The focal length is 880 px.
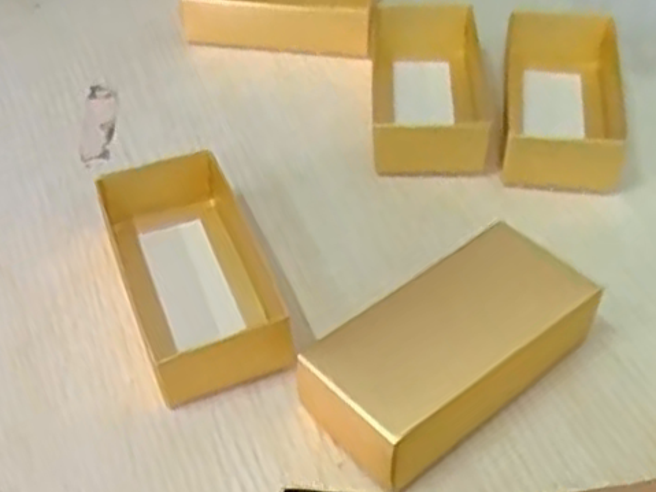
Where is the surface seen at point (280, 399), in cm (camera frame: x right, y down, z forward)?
(-1.9, 6.1, 35.0)

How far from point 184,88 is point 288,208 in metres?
0.120

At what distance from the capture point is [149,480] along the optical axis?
0.327 metres

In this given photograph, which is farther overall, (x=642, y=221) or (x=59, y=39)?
(x=59, y=39)

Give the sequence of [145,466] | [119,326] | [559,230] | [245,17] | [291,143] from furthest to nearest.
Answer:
[245,17] → [291,143] → [559,230] → [119,326] → [145,466]

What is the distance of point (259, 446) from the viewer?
335 millimetres

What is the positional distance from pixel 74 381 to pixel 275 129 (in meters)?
0.185

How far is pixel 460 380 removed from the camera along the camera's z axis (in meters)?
0.319

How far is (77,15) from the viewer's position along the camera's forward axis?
552mm

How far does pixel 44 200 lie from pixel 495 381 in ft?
0.796

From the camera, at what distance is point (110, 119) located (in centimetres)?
48.8

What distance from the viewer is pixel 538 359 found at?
0.353m

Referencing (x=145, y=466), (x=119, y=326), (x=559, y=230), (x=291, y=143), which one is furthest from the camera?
(x=291, y=143)

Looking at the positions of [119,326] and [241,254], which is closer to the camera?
[119,326]

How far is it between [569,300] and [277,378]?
120mm

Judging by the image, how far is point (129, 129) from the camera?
48.3cm

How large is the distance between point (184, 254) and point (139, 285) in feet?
0.096

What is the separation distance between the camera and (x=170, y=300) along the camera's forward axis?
15.73 inches

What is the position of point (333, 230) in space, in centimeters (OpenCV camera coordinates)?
(0.3, -0.7, 43.0)

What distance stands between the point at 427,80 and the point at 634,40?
0.113m

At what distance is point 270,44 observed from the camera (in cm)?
53.3

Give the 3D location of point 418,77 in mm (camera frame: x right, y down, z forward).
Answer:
(52, -97, 513)
